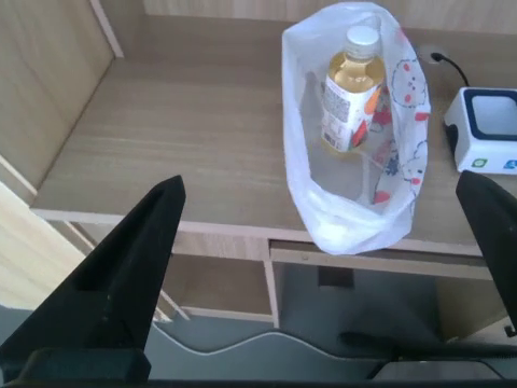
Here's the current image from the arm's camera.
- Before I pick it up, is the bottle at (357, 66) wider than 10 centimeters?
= No.
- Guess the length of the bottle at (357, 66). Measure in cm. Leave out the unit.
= 16.0
